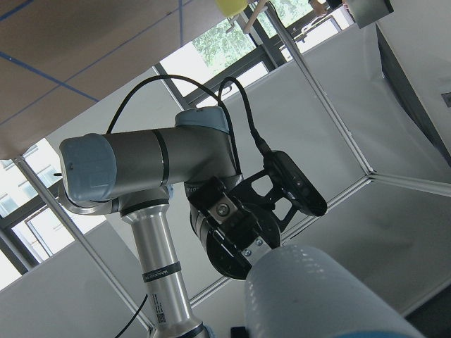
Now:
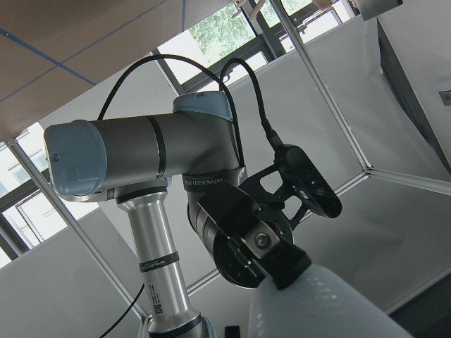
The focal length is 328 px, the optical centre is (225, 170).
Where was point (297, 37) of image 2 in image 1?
[294, 48]
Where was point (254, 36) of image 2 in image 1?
[254, 47]
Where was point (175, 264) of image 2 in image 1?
[177, 274]
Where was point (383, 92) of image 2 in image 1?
[385, 97]
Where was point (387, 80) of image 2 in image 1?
[389, 84]
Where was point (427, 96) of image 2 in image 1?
[429, 98]
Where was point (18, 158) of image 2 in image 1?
[25, 174]
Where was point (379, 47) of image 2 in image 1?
[379, 52]
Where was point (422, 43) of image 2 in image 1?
[422, 46]
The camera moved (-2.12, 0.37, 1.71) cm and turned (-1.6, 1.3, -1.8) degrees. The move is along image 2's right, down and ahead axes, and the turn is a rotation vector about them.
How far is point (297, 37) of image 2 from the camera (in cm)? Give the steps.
Match in image 1: (294, 48)
Lens distortion: small
With the camera's turn undone = (294, 48) rotated by (1.6, -1.3, 1.8) degrees = (291, 40)
Parallax in x = 291 - 297 = -6 px, too small to triangulate
Estimated depth: about 131.7 cm
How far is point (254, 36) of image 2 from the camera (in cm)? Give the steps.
Match in image 1: (254, 47)
Lens distortion: small
With the camera's turn undone = (254, 47) rotated by (1.6, -1.3, 1.8) degrees = (251, 38)
Parallax in x = 251 - 254 = -3 px, too small to triangulate
Estimated depth: about 273.0 cm
